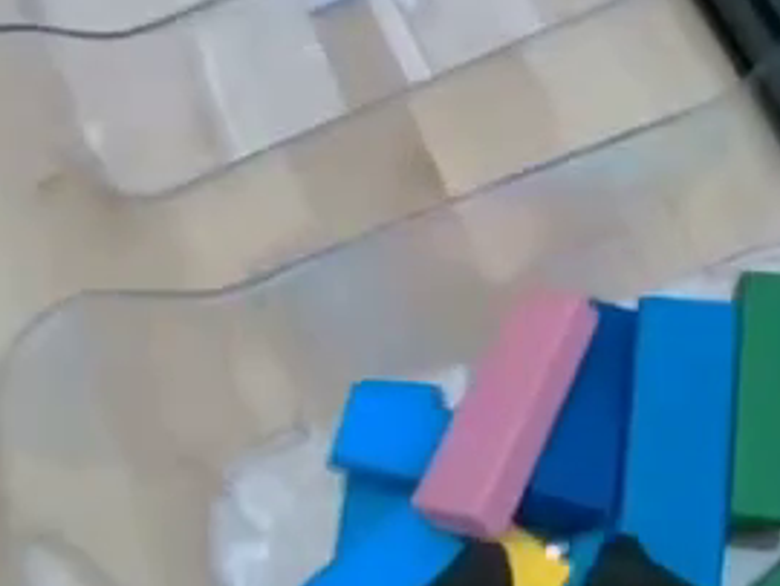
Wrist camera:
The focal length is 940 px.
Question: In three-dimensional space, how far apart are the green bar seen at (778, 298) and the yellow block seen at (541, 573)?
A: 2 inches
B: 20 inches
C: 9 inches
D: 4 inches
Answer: D: 4 inches

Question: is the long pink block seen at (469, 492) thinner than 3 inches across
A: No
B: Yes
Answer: B: Yes

